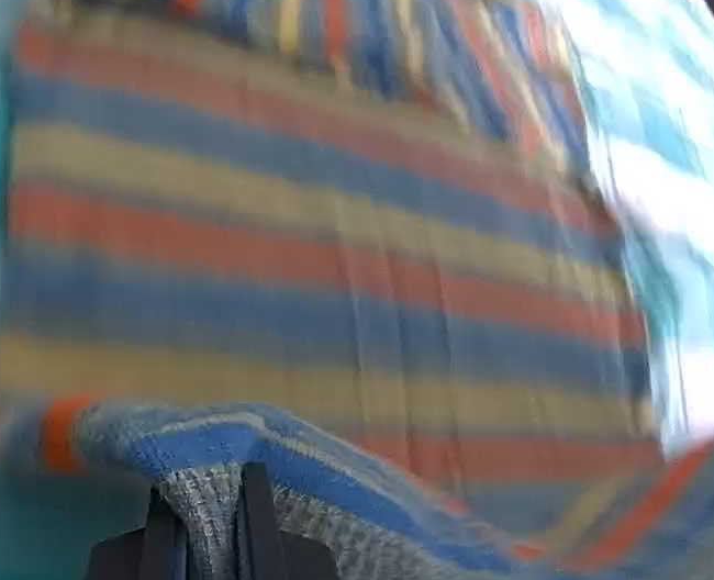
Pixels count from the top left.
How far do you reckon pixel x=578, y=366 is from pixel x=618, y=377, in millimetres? 38 mm
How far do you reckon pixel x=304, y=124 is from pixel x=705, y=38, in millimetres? 853 mm
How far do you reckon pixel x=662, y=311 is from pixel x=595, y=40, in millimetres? 269 mm
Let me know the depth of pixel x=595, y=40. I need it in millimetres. 573 mm
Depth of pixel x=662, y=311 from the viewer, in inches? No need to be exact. 18 in
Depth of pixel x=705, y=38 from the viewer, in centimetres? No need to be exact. 88 cm
